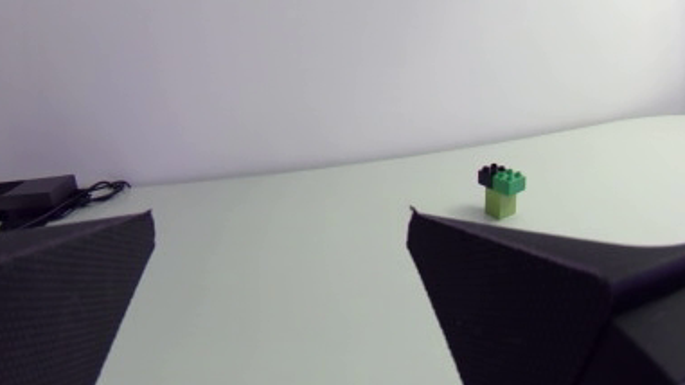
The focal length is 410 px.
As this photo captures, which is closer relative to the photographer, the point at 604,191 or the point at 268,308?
the point at 268,308

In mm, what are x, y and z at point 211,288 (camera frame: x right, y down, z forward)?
(-142, 111, 434)

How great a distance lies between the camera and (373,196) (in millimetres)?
643

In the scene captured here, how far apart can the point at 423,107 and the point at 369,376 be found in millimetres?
598

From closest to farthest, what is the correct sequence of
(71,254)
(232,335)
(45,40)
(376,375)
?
1. (71,254)
2. (376,375)
3. (232,335)
4. (45,40)

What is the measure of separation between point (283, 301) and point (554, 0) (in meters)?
0.801

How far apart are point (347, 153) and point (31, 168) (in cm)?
73.9

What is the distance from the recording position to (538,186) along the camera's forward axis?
0.586m

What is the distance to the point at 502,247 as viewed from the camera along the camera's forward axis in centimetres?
7.4

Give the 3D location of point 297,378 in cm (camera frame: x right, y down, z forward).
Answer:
(-3.0, 15.1, 30.5)

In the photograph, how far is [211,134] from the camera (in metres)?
0.775

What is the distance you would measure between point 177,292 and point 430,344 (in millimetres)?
276

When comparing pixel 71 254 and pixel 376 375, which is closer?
pixel 71 254

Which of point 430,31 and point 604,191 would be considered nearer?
point 604,191

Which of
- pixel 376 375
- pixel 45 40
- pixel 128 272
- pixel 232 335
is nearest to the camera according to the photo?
pixel 128 272

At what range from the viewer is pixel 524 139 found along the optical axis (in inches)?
31.74

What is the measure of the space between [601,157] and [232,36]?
0.730 m

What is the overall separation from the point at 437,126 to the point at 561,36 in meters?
0.358

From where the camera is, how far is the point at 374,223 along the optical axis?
55.4 cm

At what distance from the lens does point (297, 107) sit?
77.0cm

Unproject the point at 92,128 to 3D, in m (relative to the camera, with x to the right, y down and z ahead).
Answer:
(-0.527, -0.120, 0.743)

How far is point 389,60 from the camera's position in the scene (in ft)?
2.467

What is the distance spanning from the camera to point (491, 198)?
0.524 metres
